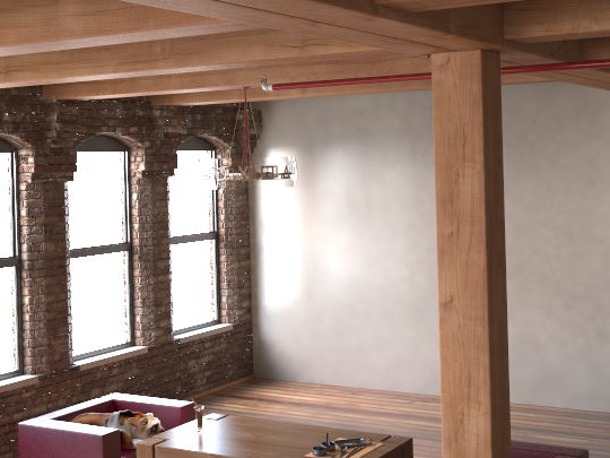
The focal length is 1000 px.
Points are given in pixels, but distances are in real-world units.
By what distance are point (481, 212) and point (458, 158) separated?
0.31 m

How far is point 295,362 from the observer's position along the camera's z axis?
457 inches

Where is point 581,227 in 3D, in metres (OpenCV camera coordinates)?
(2.71, -0.01, 9.73)

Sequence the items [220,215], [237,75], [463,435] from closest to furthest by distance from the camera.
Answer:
[463,435] → [237,75] → [220,215]

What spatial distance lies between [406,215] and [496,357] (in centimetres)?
537

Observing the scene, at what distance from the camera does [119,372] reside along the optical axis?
9953 millimetres

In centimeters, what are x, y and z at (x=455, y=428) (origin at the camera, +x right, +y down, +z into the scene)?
(82, 107, 548)

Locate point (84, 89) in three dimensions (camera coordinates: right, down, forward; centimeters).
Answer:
(-191, -121, 869)

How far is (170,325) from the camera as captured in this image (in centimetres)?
1060

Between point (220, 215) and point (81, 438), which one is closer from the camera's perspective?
point (81, 438)

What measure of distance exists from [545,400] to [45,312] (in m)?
4.91

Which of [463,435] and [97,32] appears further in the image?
[463,435]

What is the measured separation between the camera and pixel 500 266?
5.49 meters

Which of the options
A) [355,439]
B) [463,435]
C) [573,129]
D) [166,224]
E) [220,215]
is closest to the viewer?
[463,435]

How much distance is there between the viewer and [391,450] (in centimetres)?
684

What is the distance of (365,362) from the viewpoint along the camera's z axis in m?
11.1

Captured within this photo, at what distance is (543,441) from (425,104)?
145 inches

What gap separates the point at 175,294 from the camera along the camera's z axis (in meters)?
10.9

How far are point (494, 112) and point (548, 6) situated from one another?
0.66m

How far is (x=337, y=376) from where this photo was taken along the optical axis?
11322 mm

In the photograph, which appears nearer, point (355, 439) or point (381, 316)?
point (355, 439)

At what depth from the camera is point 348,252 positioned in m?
11.1

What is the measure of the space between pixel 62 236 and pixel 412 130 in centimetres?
379
